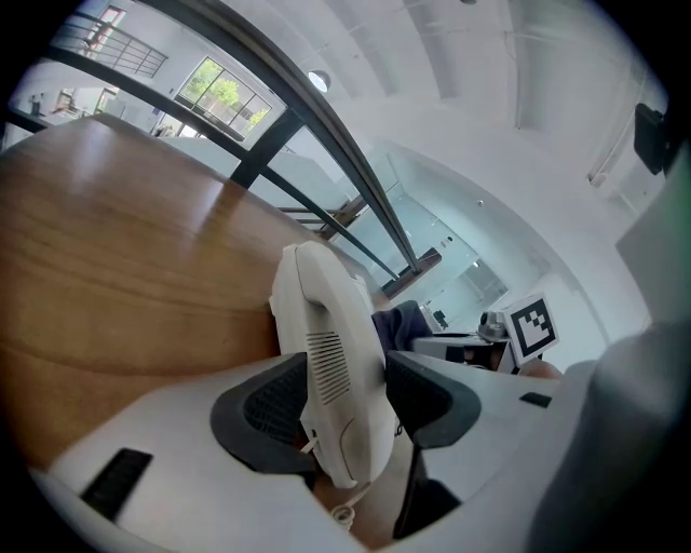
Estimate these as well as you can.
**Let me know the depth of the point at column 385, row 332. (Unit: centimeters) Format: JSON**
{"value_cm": 21.9}

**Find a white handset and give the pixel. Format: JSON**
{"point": [330, 355]}

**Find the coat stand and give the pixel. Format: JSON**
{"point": null}

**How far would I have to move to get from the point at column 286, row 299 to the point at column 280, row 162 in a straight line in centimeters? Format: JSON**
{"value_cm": 203.2}

